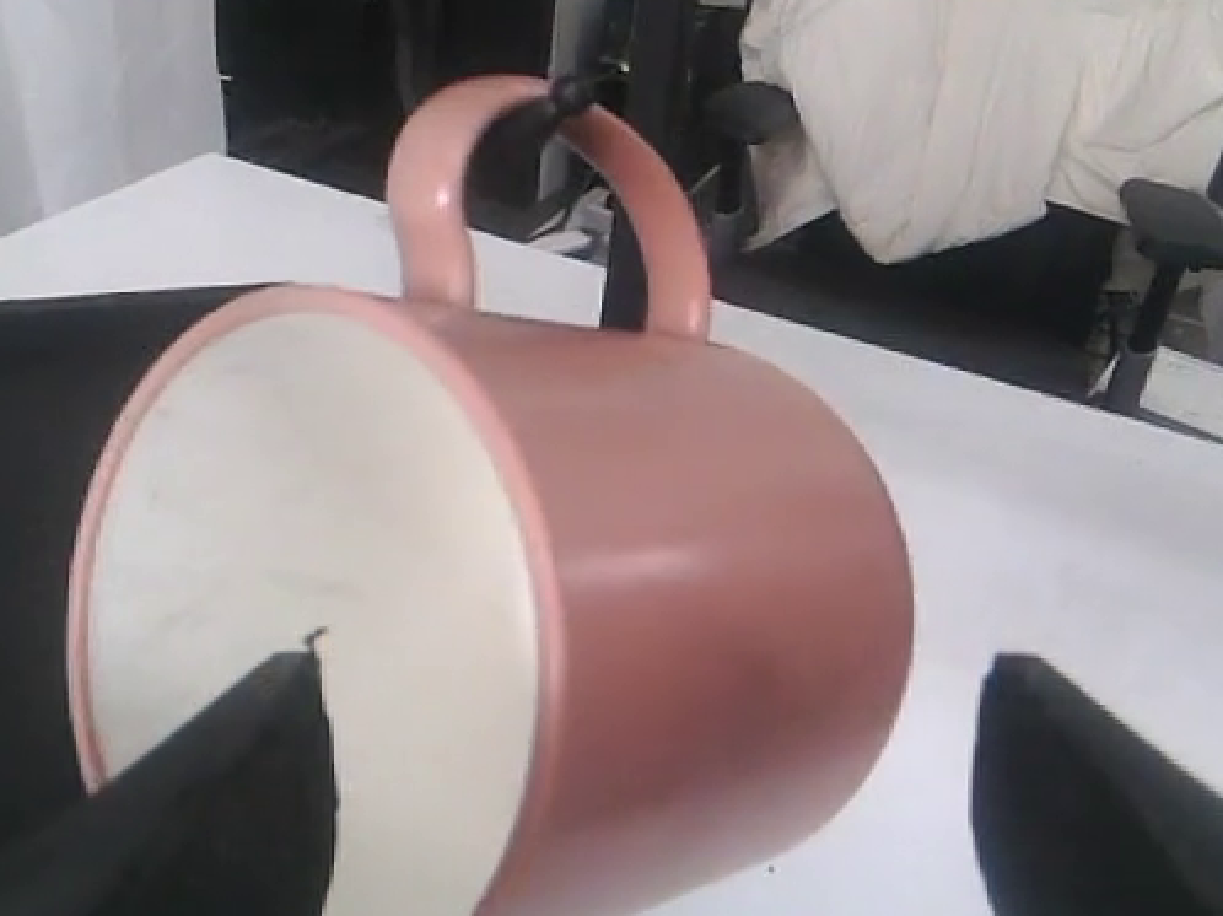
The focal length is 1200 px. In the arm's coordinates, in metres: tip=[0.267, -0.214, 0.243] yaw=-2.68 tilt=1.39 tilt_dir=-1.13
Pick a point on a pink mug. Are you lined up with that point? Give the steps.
Pink mug: pixel (698, 593)
Going straight down, the gripper lands at: (654, 795)
Gap right in the image: about 0.004 m
Gap up in the image: about 0.018 m
Image right, in the arm's axes = (cos(yaw), sin(yaw)) = (cos(-2.68), sin(-2.68)) = (-0.895, -0.445)
Image up, in the arm's axes = (-sin(yaw), cos(yaw)) = (0.445, -0.895)
Move = gap right * image right + gap up * image up = 0.004 * (-0.895, -0.445) + 0.018 * (0.445, -0.895) = (0.004, -0.018) m
Target = tip + move = (0.267, -0.214) + (0.004, -0.018) = (0.271, -0.232) m
Length of the move = sqrt(0.004^2 + (-0.018)^2) = 0.018 m
Lined up (within 0.02 m)? 0.018 < 0.02, so yes
